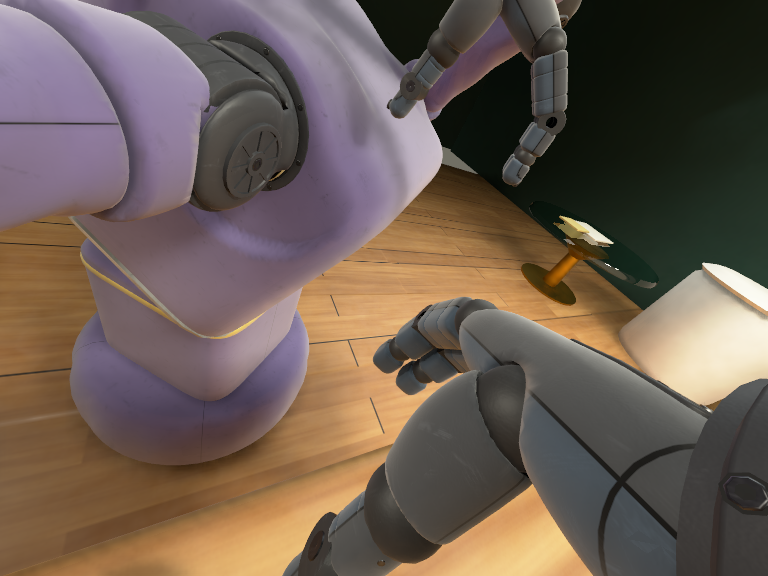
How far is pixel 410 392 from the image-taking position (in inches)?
6.89

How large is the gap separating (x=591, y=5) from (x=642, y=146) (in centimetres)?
179.3

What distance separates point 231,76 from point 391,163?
0.539 feet

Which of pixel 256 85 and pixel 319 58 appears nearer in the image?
pixel 256 85

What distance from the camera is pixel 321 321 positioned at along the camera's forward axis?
1259 millimetres

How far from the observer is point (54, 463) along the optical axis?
66.4 cm

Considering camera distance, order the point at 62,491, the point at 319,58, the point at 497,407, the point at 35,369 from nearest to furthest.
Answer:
the point at 497,407
the point at 319,58
the point at 62,491
the point at 35,369

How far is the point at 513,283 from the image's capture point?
225.0 cm

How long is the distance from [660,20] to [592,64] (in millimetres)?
573

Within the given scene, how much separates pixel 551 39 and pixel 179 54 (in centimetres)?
21.3

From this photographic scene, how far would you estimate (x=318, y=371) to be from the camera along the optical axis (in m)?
1.082

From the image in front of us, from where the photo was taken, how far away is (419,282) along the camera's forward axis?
69.49 inches

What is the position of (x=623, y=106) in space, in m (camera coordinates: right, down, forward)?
(2.454, -1.860, 3.067)

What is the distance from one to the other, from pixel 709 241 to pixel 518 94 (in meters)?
2.850

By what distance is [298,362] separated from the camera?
864 mm

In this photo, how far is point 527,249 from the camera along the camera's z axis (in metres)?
2.938

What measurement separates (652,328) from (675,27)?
9.444ft

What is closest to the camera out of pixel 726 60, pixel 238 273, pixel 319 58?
pixel 319 58

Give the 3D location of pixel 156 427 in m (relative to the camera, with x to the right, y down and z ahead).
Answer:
(-0.482, 0.296, 0.635)

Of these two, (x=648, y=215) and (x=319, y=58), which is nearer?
(x=319, y=58)

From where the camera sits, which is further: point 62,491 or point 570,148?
point 570,148

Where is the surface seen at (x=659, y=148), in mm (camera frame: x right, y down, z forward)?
(2605, -1319, 2830)

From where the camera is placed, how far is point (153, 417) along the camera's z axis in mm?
635
